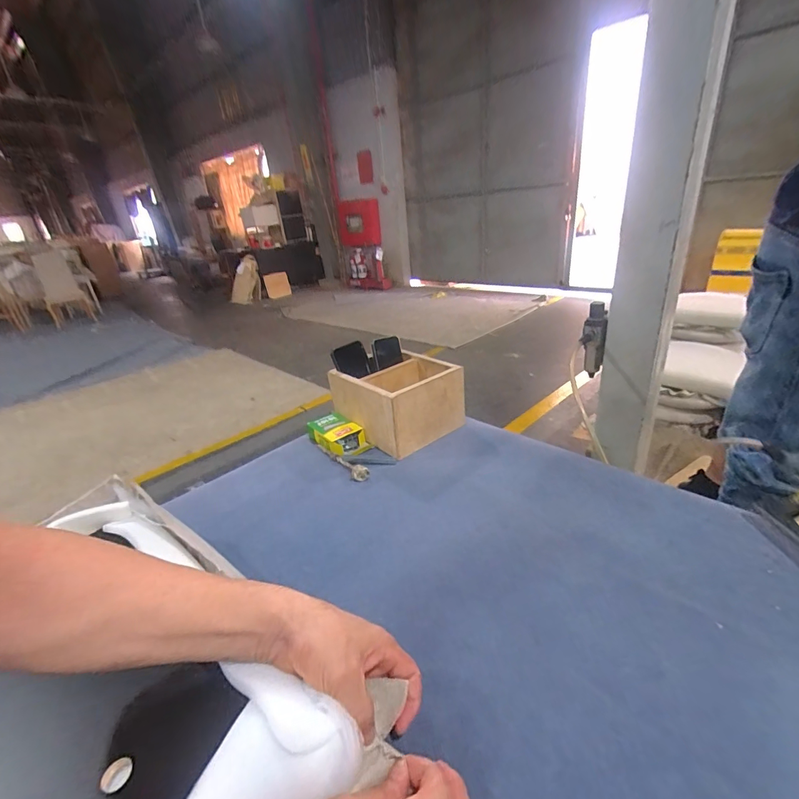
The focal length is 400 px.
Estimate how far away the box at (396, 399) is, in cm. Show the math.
Edge pixels: (333, 405), (465, 405)
Actual size ≈ 28.3 cm
Size in the image = 465 − 333 = 132 px
Distance = focal length × actual size ÷ size in the image = 400 × 28.3 ÷ 132 = 85.8 cm
